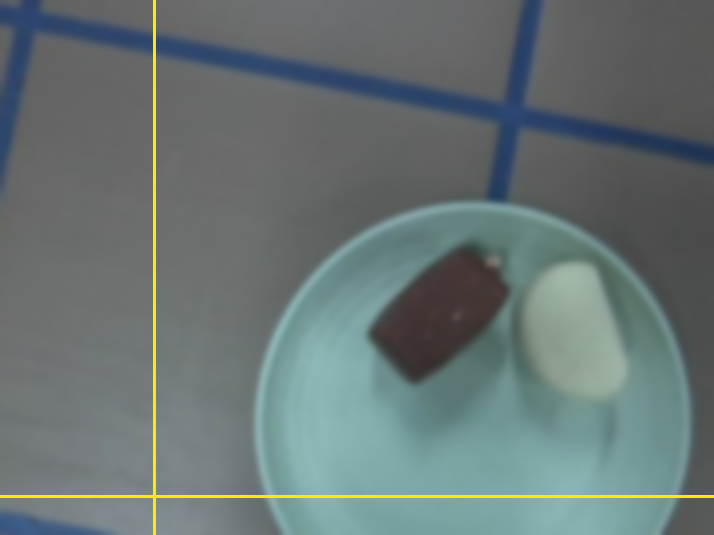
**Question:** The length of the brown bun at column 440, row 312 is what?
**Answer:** 3 in

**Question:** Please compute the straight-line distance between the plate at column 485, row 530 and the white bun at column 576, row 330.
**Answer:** 4 in

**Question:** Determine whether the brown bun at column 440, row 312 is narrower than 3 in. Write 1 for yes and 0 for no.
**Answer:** 1

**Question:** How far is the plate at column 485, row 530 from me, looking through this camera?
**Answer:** 15 in

